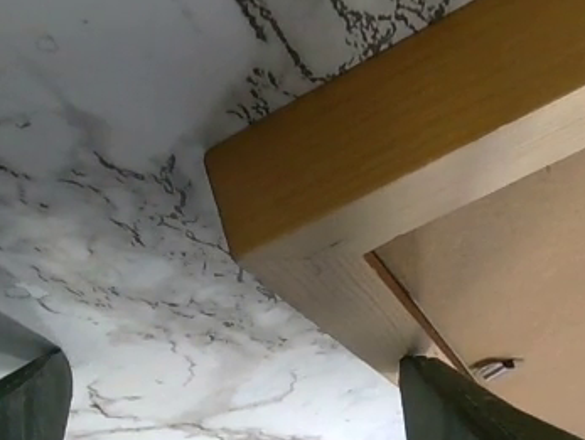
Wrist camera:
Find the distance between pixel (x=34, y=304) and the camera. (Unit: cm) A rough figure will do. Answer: 12cm, roughly.
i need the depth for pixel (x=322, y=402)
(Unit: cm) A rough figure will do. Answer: It's about 23cm away.
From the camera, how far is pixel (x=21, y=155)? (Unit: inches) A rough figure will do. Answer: Roughly 4in from the viewpoint.
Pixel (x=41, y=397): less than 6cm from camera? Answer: No
